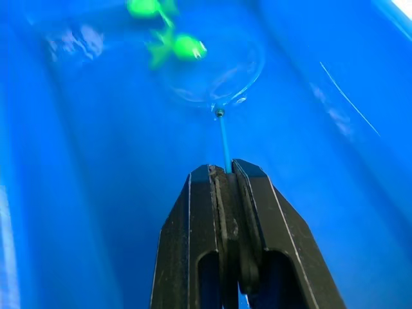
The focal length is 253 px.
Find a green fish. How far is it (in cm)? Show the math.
Position in the image: (183, 47)
Endpoints: (149, 50), (199, 40)
Apparent span = √((199 − 149)² + (50 − 40)²) = 51 px
Real span ≈ 3.5 cm
Depth = focal length × real span ÷ apparent span = 253 × 3.5 ÷ 51 = 17.4 cm
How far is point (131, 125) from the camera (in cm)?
15.5
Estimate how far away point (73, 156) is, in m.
0.14
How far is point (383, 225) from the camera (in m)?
0.14
